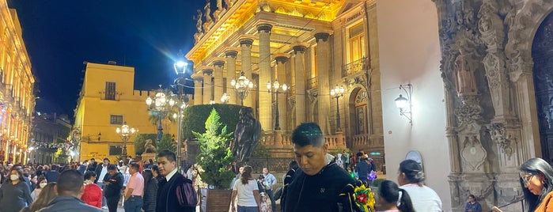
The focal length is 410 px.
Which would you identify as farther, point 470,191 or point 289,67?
point 289,67

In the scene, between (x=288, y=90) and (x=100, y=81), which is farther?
(x=100, y=81)

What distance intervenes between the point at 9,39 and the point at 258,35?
2344 centimetres

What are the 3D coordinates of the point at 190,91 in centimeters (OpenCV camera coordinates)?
(-1302, -221, 6219)

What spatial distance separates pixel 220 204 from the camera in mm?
11305

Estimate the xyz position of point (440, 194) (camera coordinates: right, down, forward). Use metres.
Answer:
(4.24, 2.31, 10.67)

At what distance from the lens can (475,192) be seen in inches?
373

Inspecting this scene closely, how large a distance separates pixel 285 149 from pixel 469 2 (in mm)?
16553

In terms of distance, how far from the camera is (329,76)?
1201 inches

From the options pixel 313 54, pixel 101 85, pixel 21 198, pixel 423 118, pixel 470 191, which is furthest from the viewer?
pixel 101 85

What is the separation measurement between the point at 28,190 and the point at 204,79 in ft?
110

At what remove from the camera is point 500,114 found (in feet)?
29.5

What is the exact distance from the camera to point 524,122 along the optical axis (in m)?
8.90

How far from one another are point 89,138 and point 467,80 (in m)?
50.4

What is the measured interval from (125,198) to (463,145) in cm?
777

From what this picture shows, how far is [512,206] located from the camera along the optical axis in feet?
29.3

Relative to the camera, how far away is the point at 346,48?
29547 mm

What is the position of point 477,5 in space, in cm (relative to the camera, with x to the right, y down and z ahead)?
(476, -237, 977)

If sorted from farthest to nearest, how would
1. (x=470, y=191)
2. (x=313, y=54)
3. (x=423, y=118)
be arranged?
(x=313, y=54) → (x=423, y=118) → (x=470, y=191)

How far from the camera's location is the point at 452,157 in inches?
396

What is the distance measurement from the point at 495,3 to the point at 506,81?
1793 mm

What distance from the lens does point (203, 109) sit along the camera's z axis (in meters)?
24.2

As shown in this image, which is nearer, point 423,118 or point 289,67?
point 423,118
